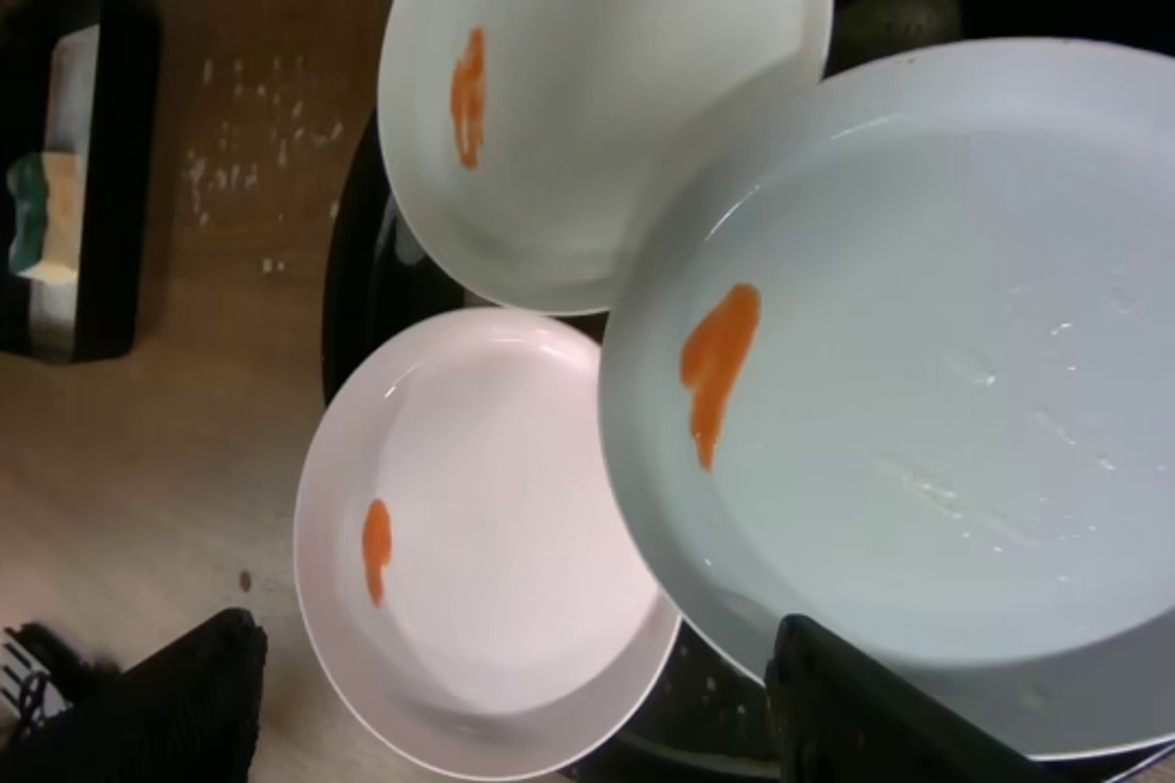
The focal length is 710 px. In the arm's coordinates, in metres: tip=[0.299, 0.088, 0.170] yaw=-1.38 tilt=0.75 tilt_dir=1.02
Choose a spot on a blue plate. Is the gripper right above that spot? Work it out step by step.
Blue plate: pixel (954, 370)
Going straight down, the gripper lands at: (794, 522)
Error right in the image ≈ 0.044 m
Error up in the image ≈ 0.048 m
Image right, in the arm's axes = (cos(yaw), sin(yaw)) = (cos(-1.38), sin(-1.38)) = (0.190, -0.982)
Image up, in the arm's axes = (-sin(yaw), cos(yaw)) = (0.982, 0.190)
Move = error right × image right + error up × image up = 0.044 × (0.190, -0.982) + 0.048 × (0.982, 0.190) = (0.055, -0.034) m
New position = tip + move = (0.299, 0.088) + (0.055, -0.034) = (0.354, 0.054) m
Distance to move = √(0.055² + (-0.034)²) = 0.065 m
Lined up (within 0.02 m)? 0.065 ≥ 0.02, so no
